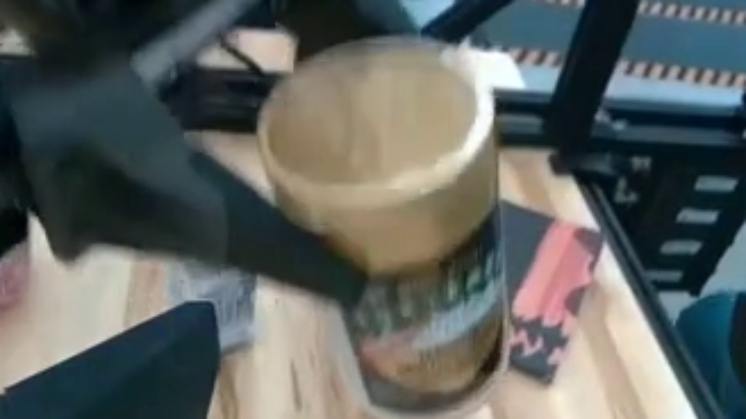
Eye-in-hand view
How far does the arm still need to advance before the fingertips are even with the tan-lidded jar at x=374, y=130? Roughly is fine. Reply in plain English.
For the fingertips to be even with the tan-lidded jar at x=374, y=130, the arm must advance 0.09 meters.

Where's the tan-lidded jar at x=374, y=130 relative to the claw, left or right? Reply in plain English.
Compared with the jaws, the tan-lidded jar at x=374, y=130 is off to the left.

